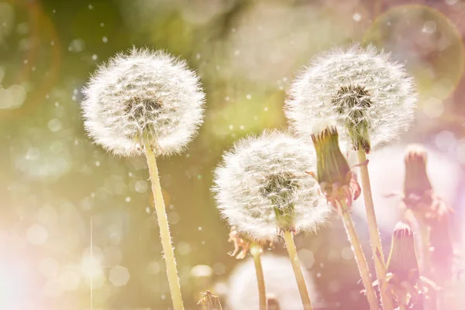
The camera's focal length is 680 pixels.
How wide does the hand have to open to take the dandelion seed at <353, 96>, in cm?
About 4.5 cm, judging by the image.

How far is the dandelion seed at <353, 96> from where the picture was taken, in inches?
Its depth is about 9.3 in.

